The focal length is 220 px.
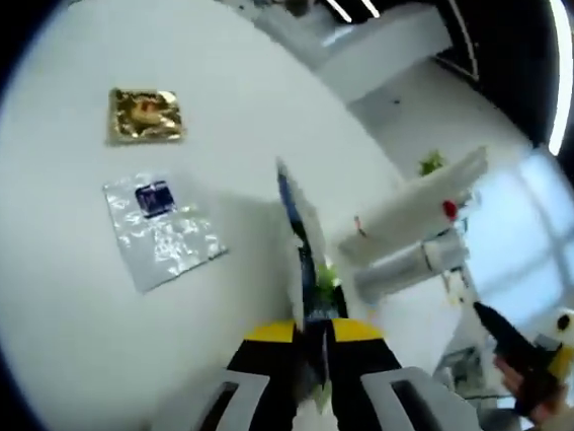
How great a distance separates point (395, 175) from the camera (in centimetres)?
100.9

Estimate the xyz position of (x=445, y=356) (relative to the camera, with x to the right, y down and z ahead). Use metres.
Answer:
(1.508, 1.356, 1.304)

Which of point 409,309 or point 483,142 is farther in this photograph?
point 483,142

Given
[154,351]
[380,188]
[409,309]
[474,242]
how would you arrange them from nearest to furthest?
[154,351] < [409,309] < [380,188] < [474,242]

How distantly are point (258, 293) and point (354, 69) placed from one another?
2.83 metres

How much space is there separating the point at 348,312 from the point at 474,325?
222.1 centimetres

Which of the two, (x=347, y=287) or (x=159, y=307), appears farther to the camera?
(x=347, y=287)

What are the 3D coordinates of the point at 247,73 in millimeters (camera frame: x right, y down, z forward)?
(-70, -234, 295)

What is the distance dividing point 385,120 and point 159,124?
123.53 inches

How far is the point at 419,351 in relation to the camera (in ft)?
0.81

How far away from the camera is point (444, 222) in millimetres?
188

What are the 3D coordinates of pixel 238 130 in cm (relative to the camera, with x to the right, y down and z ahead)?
(-5.0, -8.5, 20.0)

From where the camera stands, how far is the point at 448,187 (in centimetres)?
15.7

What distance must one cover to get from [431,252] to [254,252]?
0.15 meters

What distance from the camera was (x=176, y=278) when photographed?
97mm

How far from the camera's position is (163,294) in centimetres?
8.7

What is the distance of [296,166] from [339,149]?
226 mm

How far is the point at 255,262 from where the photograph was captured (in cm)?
13.8

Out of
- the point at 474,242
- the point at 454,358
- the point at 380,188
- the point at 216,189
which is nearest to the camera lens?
the point at 216,189

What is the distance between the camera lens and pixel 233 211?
14.7 centimetres

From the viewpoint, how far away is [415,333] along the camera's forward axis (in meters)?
0.27

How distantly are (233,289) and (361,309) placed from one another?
0.14 m

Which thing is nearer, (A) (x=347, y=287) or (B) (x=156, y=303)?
(B) (x=156, y=303)
